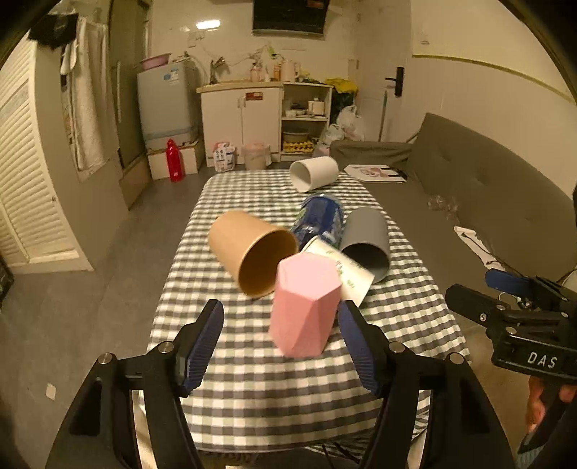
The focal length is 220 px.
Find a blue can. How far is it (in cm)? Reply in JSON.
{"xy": [321, 217], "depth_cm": 29.0}
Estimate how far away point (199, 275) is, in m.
0.291
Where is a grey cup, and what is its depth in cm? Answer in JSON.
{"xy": [365, 236], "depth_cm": 25.6}
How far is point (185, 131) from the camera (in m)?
1.624
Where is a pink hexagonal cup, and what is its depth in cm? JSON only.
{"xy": [307, 293], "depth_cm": 15.6}
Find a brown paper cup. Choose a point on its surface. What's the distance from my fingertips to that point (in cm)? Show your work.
Where the fingertips would meet: at (279, 304), depth ~ 13.1 cm
Brown paper cup: at (249, 246), depth ~ 21.9 cm
Forward = object depth - fingertip depth = 21.9 - 13.1 = 8.8 cm
Right of the fingertips ~ -3.0 cm
Down from the fingertips ~ -3.5 cm
Total distance = sqrt(forward**2 + right**2 + down**2) = sqrt(8.8**2 + (-3.0)**2 + (-3.5)**2) = 9.9 cm
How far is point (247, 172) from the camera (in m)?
0.569
